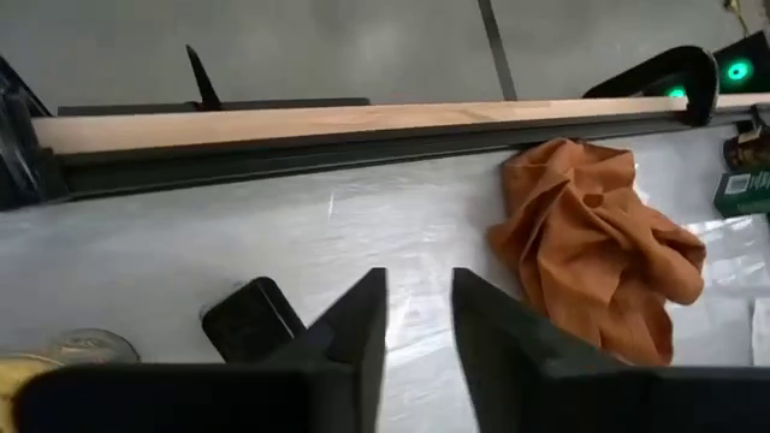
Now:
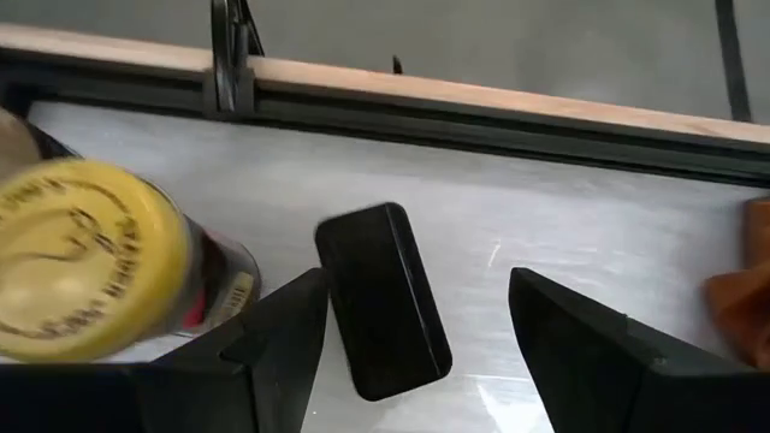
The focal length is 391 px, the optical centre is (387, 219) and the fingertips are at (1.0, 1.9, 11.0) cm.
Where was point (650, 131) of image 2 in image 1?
[436, 128]
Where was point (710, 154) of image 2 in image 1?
[480, 137]
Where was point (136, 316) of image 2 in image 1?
out of view
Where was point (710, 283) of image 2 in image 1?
[490, 230]
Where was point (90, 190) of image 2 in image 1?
out of view
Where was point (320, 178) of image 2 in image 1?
[166, 238]
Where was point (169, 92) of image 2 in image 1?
out of view
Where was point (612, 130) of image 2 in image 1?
[410, 133]
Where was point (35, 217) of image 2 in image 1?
out of view
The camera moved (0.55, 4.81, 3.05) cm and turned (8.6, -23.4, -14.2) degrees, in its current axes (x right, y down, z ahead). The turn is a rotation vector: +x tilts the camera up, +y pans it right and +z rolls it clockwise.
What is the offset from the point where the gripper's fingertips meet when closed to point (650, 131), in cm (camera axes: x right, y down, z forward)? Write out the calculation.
Match in image 1: (436, 128)
Lens distortion: small
Corrected for the turn = (436, 128) rotated by (-8.6, 23.4, 14.2) degrees = (631, 217)
Disparity in y = 217 - 131 = 86 px
Pixels from centre = 217 - 219 = -2 px
Depth = (focal length × move down - pixels from centre × move ahead) / disparity = (391 × 4.81 - (-2) × 3.05) / 86 = (1880.71 - (-6.1)) / 86 = 1886.81 / 86 = 21.9 cm
Right of the camera ≈ 14.9 cm
Down from the camera ≈ -5.0 cm
From the fingertips = (right, down, depth) - fingertips = (14.9, -5.0, 21.9) - (1.0, 1.9, 11.0) = (13.9, -6.9, 10.9) cm
Between the fingers? no
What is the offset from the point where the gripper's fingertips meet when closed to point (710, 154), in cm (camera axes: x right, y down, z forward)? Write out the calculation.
Match in image 1: (480, 137)
Lens distortion: small
Corrected for the turn = (480, 137) rotated by (-8.6, 23.4, 14.2) degrees = (689, 239)
Disparity in y = 239 - 154 = 85 px
Pixels from centre = 239 - 219 = 20 px
Depth = (focal length × move down - pixels from centre × move ahead) / disparity = (391 × 4.81 - 20 × 3.05) / 85 = (1880.71 - 61) / 85 = 1819.71 / 85 = 21.4 cm
Right of the camera ≈ 17.9 cm
Down from the camera ≈ -3.6 cm
From the fingertips = (right, down, depth) - fingertips = (17.9, -3.6, 21.4) - (1.0, 1.9, 11.0) = (16.9, -5.5, 10.4) cm
Between the fingers? no
